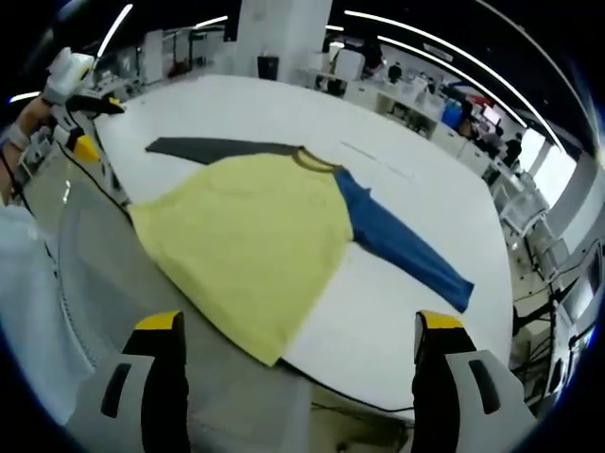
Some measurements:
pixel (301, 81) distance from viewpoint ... 2510 millimetres
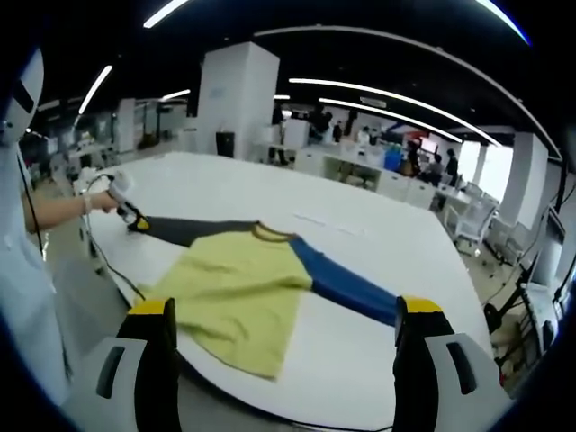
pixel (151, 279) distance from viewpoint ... 328 millimetres
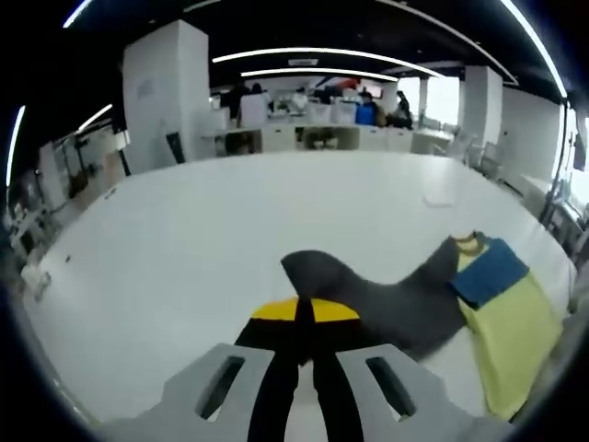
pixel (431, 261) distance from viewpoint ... 323 millimetres
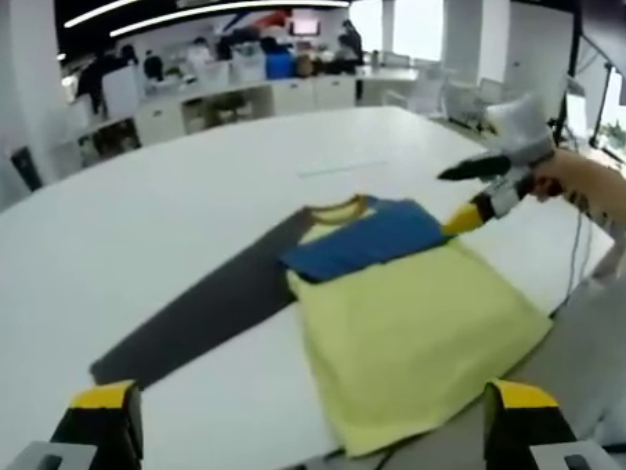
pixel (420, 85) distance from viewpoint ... 2206 millimetres
